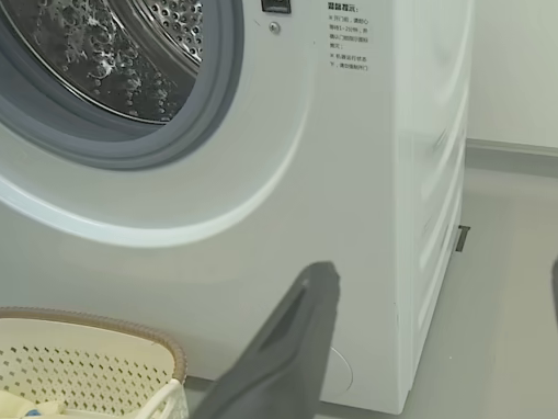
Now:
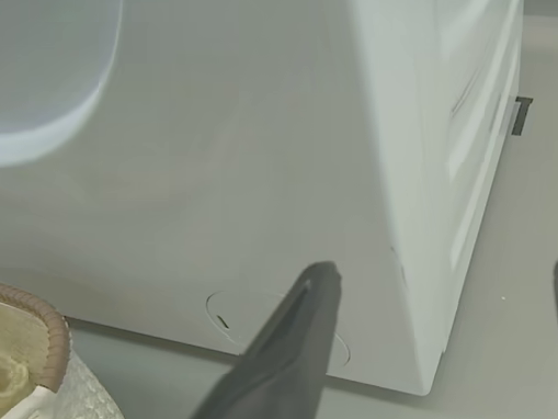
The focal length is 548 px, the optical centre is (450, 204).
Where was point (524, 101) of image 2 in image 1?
[464, 228]
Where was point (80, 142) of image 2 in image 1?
[231, 231]
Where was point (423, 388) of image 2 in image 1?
[398, 410]
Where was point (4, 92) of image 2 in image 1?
[181, 202]
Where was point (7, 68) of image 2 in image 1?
[191, 190]
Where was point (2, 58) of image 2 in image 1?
[191, 184]
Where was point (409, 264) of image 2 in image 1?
[404, 306]
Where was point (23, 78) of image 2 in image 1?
[199, 195]
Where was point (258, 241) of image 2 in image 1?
hidden
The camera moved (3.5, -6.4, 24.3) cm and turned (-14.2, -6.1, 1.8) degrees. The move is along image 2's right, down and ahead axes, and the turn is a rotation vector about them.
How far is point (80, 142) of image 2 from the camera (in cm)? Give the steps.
Match in image 1: (231, 231)
Lens distortion: small
Corrected for the turn = (231, 231) rotated by (14.2, 6.1, -1.8) degrees = (292, 101)
Parallax in x = 292 − 80 = 212 px
Pixels from centre = 292 − 450 = -158 px
Depth = (focal length × move right − pixels from centre × move ahead) ÷ parallax = (548 × 3.5 − (-158) × 24.3) ÷ 212 = (1918 − (-3839.4)) ÷ 212 = 5757.4 ÷ 212 = 27.2 cm
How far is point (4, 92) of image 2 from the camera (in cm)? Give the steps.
Match in image 1: (181, 202)
Lens distortion: too large to triangulate
Depth by eye ≈ 28.2 cm
